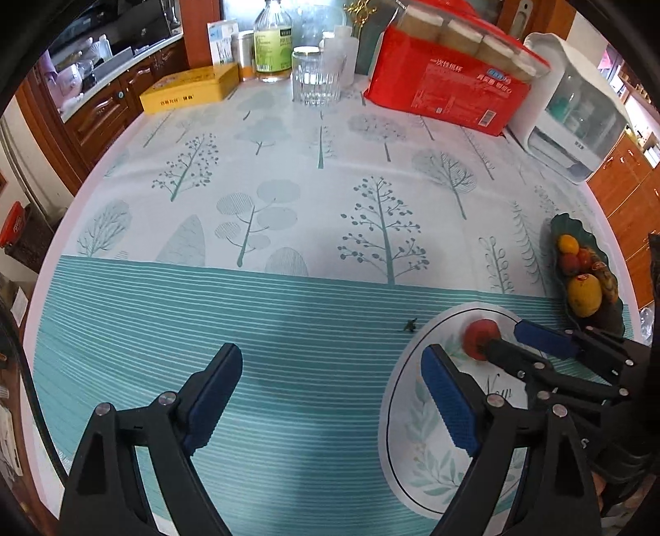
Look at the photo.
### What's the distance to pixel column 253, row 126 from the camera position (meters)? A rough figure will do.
roughly 0.29 m

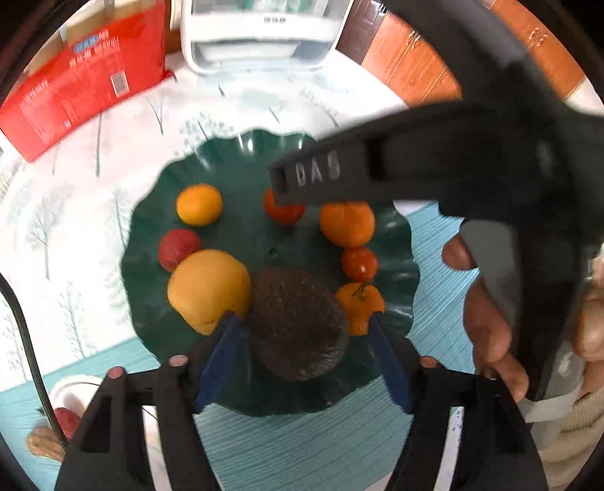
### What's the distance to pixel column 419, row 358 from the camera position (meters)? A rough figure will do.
roughly 0.07 m

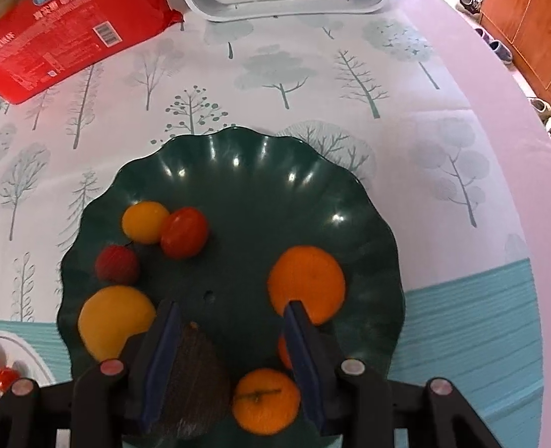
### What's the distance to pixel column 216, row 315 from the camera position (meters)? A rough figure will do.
roughly 0.20 m

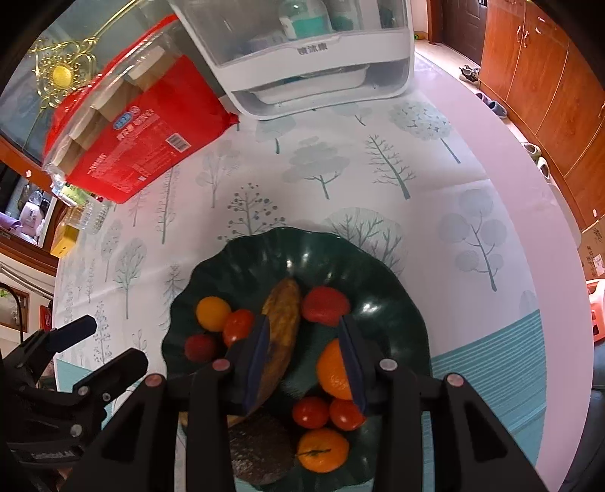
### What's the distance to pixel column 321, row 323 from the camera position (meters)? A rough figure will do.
roughly 0.18 m

